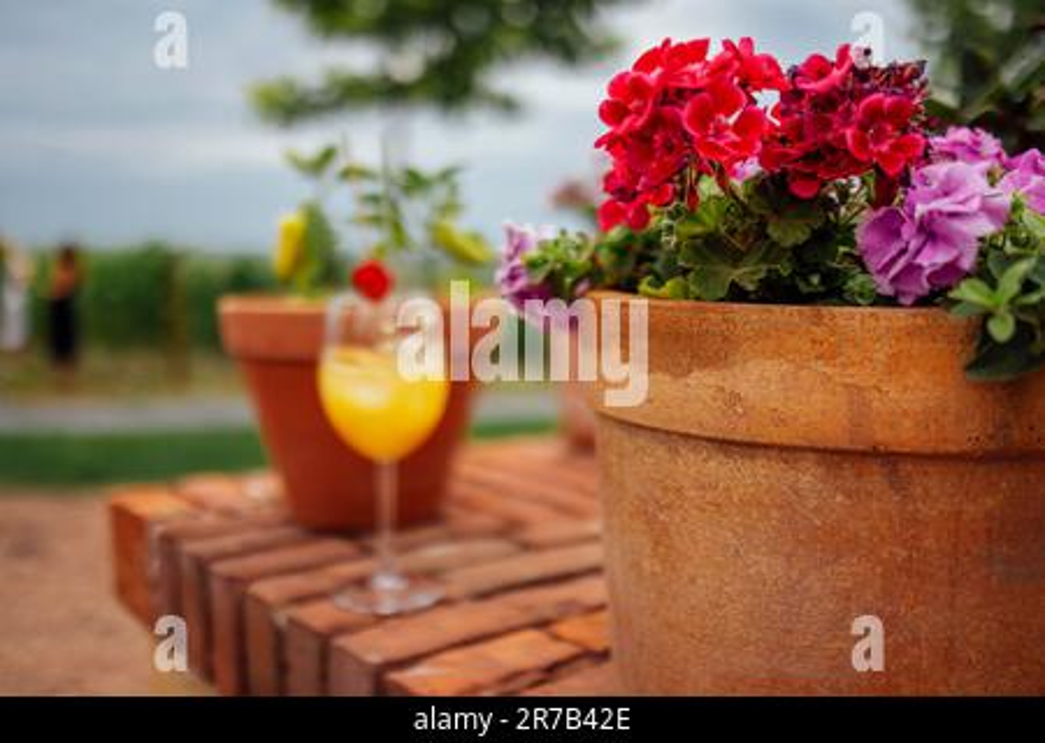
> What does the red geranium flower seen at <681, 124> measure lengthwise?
The estimated length of the red geranium flower seen at <681, 124> is 11.7 cm.
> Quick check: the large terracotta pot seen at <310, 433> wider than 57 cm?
No
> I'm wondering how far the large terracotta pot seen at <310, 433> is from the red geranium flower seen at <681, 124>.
distance from the red geranium flower seen at <681, 124> to the large terracotta pot seen at <310, 433> is roughly 59.9 cm
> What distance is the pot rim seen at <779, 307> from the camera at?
By my estimate, the pot rim seen at <779, 307> is 84.9 cm from the camera.
